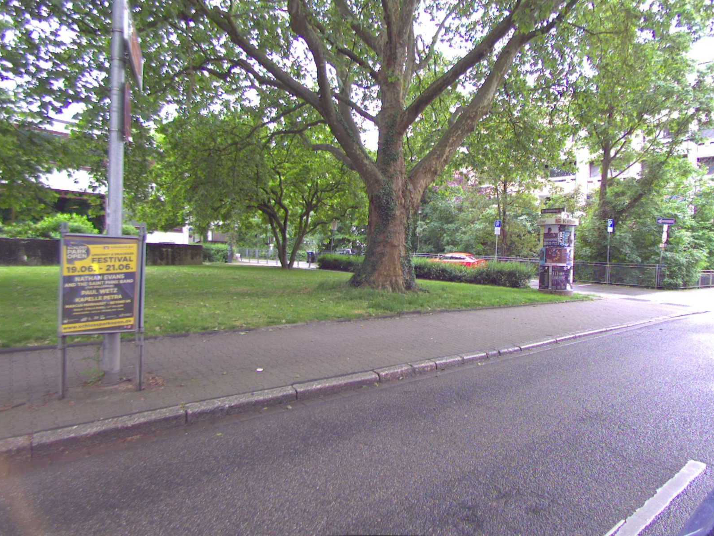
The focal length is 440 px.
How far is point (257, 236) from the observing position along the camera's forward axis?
5315 cm

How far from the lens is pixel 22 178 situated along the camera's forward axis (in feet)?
42.8

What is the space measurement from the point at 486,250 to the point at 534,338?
27708mm

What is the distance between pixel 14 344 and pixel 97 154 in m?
9.71

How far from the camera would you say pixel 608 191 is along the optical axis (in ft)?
82.0

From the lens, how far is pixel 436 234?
35157 mm

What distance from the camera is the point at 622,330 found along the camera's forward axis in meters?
9.73

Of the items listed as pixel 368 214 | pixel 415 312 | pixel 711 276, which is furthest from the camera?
pixel 711 276

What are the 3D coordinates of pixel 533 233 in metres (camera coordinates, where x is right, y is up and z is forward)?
(14.28, 2.68, 35.27)

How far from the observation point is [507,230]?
32081 mm

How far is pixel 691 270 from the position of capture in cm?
2187

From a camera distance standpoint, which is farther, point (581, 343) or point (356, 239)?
point (356, 239)

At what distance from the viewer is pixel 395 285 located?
12152 millimetres

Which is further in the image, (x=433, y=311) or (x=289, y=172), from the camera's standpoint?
(x=289, y=172)

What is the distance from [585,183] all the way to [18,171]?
4231cm

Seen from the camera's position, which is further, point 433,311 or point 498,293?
point 498,293

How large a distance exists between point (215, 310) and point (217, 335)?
1434 millimetres

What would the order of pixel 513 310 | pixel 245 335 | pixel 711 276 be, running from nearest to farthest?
pixel 245 335 < pixel 513 310 < pixel 711 276

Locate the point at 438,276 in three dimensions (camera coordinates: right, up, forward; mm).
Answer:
(4314, -420, 23280)

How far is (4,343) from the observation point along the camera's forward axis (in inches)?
236

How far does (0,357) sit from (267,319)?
382cm

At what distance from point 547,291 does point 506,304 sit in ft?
15.1

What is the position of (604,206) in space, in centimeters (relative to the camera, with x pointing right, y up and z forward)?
(1435, 344, 2495)
